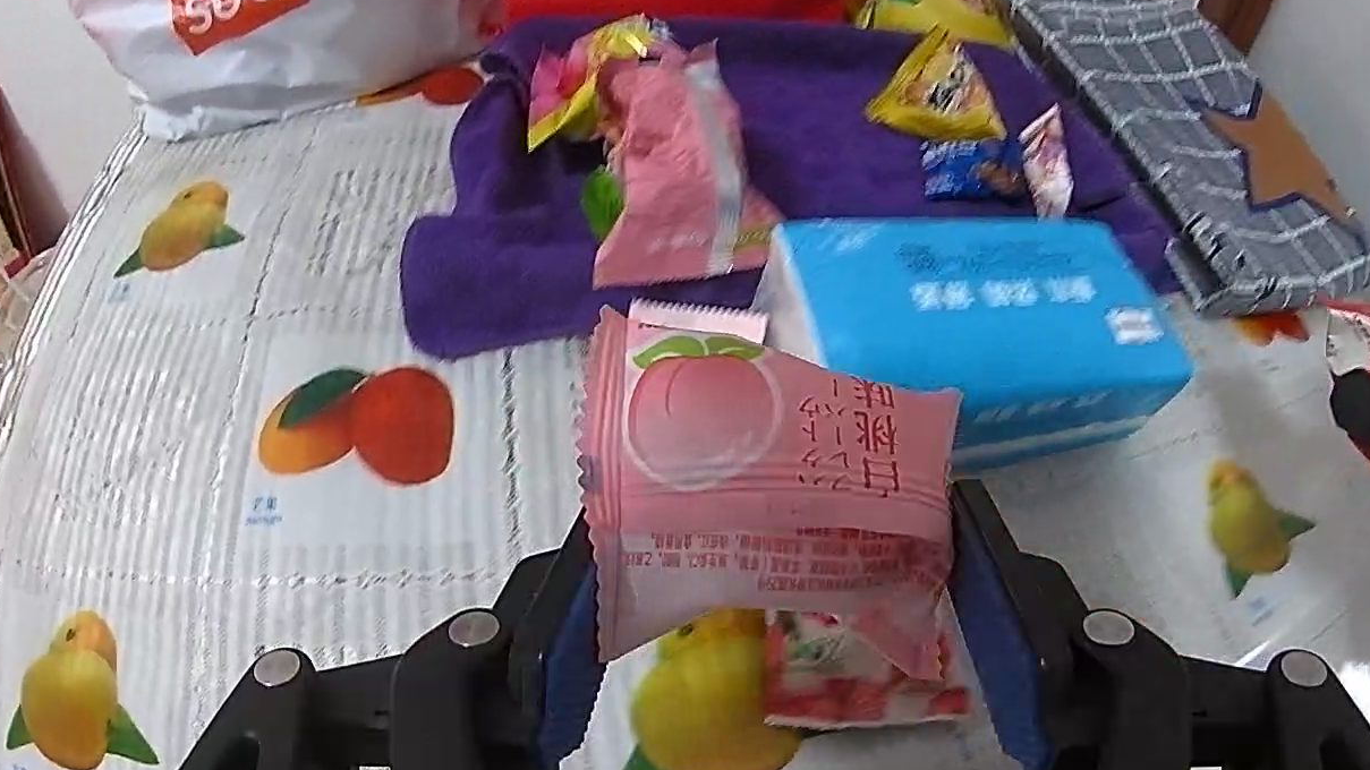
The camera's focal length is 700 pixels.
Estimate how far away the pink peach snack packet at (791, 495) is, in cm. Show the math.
True size: about 5.2 cm
Edges: (583, 483), (946, 505)
Apparent size = sqrt((946 - 583)^2 + (505 - 483)^2) = 364 px
Depth = focal length * true size / apparent size = 700 * 5.2 / 364 = 10.0 cm
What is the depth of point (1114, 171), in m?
0.359
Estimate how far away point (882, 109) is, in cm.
39.9
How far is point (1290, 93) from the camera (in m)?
0.569
